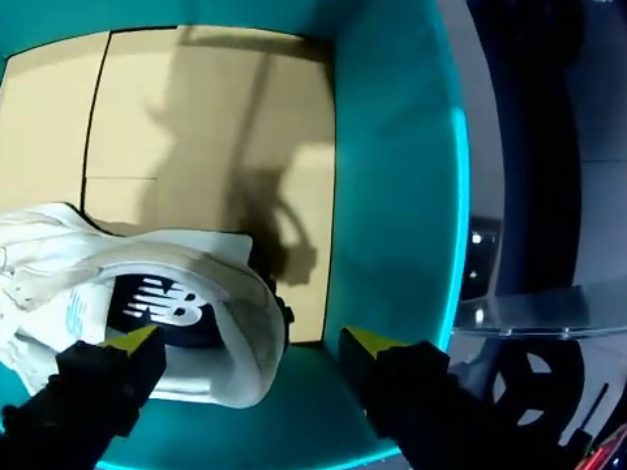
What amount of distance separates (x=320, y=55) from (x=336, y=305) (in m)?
0.221

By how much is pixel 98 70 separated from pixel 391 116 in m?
0.239

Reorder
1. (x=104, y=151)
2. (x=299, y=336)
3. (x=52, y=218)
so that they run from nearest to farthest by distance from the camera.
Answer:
(x=52, y=218), (x=104, y=151), (x=299, y=336)

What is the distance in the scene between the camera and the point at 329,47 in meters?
0.218

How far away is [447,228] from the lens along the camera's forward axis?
113 millimetres

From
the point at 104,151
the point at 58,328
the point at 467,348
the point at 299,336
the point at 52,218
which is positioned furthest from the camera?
the point at 467,348

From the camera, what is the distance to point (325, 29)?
19.4cm

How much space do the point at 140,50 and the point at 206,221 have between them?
0.553ft

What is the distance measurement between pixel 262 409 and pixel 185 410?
46 mm

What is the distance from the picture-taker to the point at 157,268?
4.24 inches

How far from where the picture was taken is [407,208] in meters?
0.141

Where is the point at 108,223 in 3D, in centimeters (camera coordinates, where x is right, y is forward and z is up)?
(-15.9, 17.3, 0.9)

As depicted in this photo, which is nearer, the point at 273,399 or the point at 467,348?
the point at 273,399

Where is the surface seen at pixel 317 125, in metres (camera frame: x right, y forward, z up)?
(0.006, 0.221, 0.092)

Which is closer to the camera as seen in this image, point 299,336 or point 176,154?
point 176,154

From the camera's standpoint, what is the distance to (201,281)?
0.366ft

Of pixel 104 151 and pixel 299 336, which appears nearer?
pixel 104 151

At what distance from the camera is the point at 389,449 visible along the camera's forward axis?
0.112 m

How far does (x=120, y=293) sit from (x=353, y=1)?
0.883ft

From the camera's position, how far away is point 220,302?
0.360ft

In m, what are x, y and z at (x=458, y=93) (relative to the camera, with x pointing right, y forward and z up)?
(0.072, 0.105, 0.065)

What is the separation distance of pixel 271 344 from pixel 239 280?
3.7 cm

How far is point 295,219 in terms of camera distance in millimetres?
222
